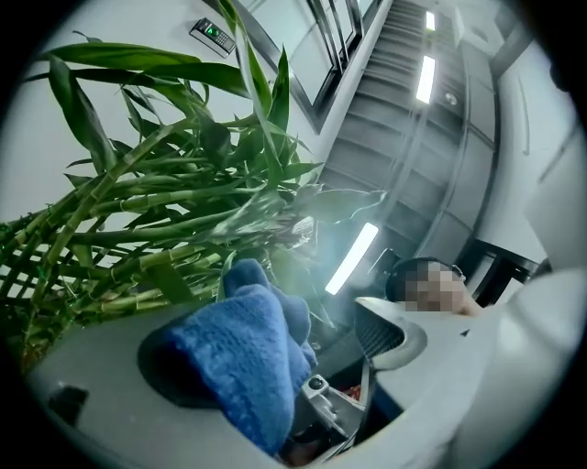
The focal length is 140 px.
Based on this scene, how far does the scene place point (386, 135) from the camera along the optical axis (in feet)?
5.137

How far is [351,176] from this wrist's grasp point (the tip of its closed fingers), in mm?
2206

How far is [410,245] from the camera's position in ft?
5.579

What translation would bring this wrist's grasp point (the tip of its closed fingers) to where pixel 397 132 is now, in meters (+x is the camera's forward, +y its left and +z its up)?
(1.372, -1.547, 1.549)

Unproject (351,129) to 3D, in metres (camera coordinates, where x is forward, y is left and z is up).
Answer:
(1.755, -0.916, 1.607)

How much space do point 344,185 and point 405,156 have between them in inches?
40.33

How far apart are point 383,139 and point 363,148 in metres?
0.346

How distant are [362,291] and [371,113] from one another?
289.9 cm

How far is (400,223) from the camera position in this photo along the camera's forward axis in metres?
1.726

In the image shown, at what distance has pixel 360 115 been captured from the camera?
64.48 inches

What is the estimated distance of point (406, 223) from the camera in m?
1.687

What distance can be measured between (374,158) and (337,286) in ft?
6.542

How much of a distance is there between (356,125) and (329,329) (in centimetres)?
357.7

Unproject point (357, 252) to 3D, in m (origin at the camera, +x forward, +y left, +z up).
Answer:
(1.779, -0.883, -0.267)

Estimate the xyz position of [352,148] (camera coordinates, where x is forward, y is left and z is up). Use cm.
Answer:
(182.7, -91.7, 128.8)

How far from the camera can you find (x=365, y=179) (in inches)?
72.62

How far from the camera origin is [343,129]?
1802 mm

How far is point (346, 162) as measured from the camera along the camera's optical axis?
1.907m

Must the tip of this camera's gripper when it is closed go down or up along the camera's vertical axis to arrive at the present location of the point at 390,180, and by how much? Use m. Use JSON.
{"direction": "up", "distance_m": 0.788}

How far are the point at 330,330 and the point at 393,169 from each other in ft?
9.601

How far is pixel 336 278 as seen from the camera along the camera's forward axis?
6.435 ft
